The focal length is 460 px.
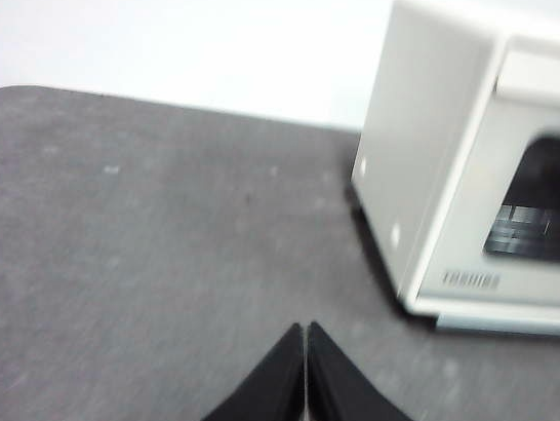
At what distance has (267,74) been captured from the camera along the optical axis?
0.70 meters

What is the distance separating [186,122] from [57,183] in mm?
240

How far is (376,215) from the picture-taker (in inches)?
15.38

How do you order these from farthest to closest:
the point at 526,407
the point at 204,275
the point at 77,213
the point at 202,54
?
the point at 202,54 → the point at 77,213 → the point at 204,275 → the point at 526,407

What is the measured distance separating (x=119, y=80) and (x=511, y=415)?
0.64 meters

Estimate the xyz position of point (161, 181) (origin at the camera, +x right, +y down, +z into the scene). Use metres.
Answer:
(-0.123, -0.030, 0.494)

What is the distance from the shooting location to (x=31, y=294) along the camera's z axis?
321 millimetres

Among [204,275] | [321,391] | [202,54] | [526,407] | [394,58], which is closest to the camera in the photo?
[321,391]

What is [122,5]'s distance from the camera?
25.54 inches

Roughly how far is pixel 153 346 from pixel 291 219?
0.675 feet

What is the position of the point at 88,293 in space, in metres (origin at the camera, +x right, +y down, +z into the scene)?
(-0.131, 0.057, 0.329)

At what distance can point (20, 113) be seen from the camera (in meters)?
0.60

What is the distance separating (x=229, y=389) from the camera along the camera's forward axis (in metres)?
0.27

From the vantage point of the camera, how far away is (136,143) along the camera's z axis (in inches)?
22.57

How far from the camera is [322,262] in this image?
0.40 meters

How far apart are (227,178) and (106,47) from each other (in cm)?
30.3

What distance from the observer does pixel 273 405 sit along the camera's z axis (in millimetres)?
79

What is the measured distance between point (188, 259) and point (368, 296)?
14.9cm

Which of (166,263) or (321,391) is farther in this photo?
(166,263)

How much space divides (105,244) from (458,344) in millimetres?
284

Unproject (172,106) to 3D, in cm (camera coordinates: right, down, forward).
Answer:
(-16.0, -15.6, 71.4)

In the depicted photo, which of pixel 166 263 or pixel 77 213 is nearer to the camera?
pixel 166 263

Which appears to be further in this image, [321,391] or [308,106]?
[308,106]
